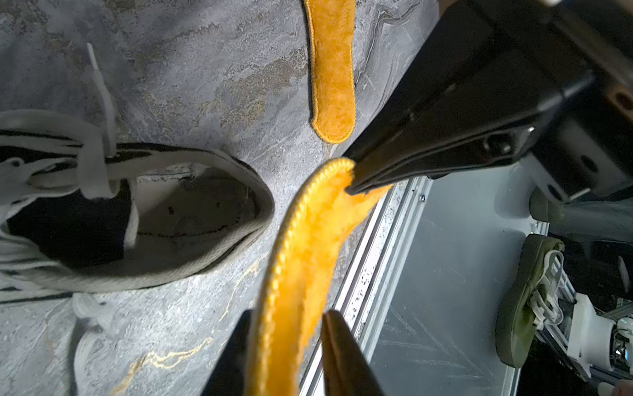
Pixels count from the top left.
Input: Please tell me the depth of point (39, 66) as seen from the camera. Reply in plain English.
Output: Approximately 174 mm.
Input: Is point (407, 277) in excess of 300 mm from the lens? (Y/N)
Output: Y.
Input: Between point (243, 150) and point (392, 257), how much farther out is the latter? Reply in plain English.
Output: Around 145 mm deeper.
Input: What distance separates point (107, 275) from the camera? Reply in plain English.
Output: The depth is 145 mm.
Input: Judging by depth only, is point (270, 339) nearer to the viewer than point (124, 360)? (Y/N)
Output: Y.
